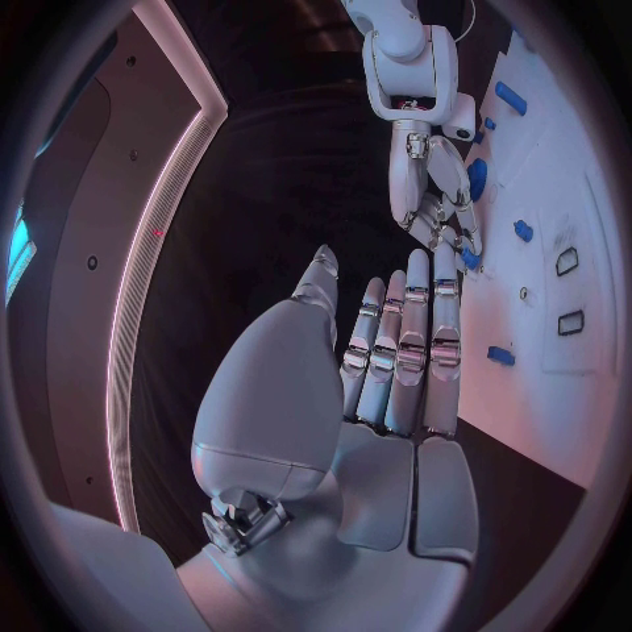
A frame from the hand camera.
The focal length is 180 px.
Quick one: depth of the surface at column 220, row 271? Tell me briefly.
Close to 0.697 metres.
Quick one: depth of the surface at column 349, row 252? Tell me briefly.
Close to 0.552 metres.
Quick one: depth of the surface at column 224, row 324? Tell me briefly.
Close to 0.643 metres.
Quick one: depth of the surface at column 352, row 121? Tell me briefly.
Close to 0.644 metres.
